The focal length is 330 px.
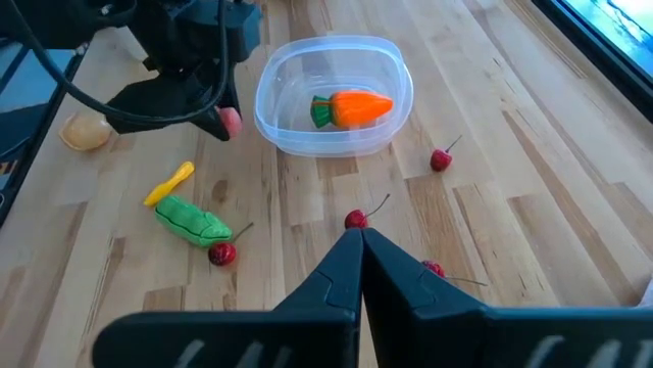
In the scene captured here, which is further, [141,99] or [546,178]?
[546,178]

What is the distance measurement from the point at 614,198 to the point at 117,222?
51.0 centimetres

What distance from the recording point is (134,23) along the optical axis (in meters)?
0.230

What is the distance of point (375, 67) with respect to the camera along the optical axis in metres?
0.432

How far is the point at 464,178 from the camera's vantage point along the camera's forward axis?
0.347 metres

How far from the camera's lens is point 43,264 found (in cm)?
34.3

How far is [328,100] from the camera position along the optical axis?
1.299ft

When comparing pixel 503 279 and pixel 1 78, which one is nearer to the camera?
pixel 503 279

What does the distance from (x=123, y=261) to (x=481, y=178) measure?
0.376 meters

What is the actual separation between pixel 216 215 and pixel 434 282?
318 mm

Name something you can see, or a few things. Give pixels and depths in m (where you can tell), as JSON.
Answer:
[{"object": "orange toy carrot", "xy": [351, 107], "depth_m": 0.378}, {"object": "round clear plastic tub", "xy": [298, 102]}, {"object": "green pepper", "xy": [189, 221], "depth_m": 0.317}]

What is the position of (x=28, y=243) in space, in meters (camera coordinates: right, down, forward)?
(-0.330, 0.062, 0.360)

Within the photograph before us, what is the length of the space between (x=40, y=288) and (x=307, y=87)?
1.205 ft

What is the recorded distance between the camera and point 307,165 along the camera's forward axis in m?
0.380

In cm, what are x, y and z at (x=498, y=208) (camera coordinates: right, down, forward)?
(16.4, 2.1, 32.4)

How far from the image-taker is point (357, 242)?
3.61 inches

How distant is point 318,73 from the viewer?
44.8 centimetres
